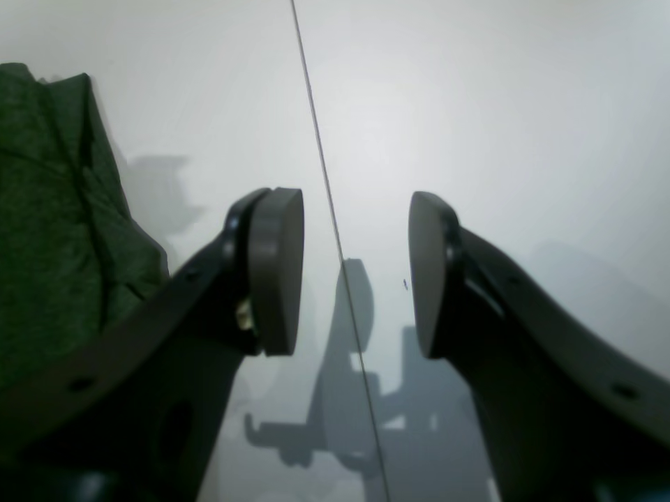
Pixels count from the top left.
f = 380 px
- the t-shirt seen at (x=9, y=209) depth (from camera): 20.7 cm
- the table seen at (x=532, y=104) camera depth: 18.2 cm
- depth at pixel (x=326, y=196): 20.0 cm
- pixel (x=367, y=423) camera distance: 20.0 cm
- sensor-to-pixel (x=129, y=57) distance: 21.6 cm
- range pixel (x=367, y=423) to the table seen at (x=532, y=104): 18.1 cm
